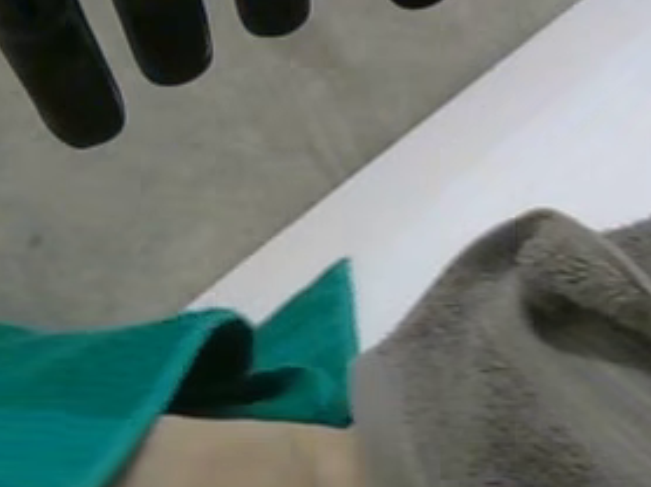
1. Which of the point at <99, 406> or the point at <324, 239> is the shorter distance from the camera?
The point at <99, 406>
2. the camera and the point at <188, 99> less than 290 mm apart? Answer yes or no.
No
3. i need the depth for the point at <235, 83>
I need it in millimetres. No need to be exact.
694 mm
